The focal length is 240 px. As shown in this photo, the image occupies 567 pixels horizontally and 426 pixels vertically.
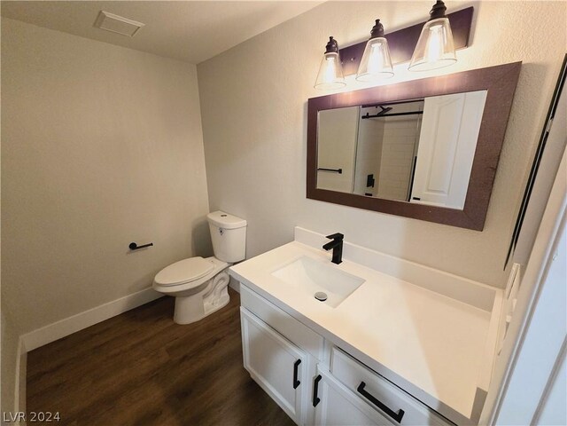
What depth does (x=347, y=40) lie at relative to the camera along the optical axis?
3.83 ft

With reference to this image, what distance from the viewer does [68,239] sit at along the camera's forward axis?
176 cm

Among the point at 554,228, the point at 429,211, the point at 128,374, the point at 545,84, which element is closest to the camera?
the point at 554,228

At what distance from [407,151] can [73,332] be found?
2.67m

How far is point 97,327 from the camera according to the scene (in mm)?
1957

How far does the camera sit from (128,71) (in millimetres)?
1811

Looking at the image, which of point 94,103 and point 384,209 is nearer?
point 384,209

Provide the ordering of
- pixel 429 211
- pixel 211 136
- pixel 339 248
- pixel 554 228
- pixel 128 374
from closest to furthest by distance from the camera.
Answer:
pixel 554 228
pixel 429 211
pixel 339 248
pixel 128 374
pixel 211 136

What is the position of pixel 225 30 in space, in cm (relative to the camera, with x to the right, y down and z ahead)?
(-37, -117, 153)

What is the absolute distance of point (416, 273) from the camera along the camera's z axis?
1.11 meters

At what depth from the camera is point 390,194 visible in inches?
45.2

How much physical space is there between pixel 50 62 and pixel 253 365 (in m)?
2.25

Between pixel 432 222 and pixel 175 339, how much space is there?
193 centimetres

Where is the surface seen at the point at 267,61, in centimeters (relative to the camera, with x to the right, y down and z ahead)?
(-11, -99, 155)

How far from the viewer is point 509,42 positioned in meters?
0.80

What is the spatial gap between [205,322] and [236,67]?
2.04 m

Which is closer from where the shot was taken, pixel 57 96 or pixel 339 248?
pixel 339 248

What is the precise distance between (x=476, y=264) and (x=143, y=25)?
219 centimetres

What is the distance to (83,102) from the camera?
1.67m

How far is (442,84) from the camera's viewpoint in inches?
36.7

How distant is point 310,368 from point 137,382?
4.01ft

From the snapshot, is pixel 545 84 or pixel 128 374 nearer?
pixel 545 84

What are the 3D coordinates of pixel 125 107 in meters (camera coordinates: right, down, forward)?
(-1.23, -0.81, 1.85)
